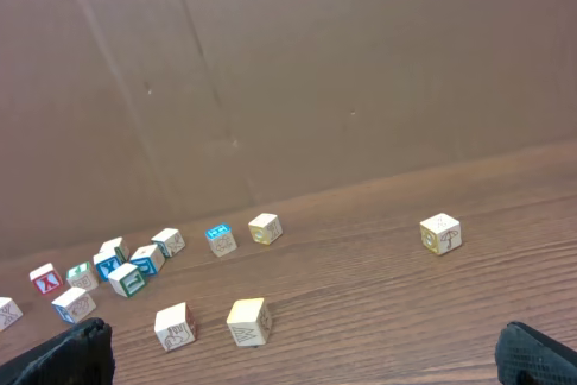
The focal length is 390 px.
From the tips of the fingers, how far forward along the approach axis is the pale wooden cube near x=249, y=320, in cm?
20 cm
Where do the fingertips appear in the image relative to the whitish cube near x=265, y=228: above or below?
below
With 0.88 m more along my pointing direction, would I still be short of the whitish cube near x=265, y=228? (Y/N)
N
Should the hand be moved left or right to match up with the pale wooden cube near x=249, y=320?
left
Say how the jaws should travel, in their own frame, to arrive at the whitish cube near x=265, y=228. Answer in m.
left by 0.07 m / down by 0.18 m / forward by 0.38 m
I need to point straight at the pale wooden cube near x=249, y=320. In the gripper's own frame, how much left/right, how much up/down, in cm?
left by 6 cm / down by 17 cm
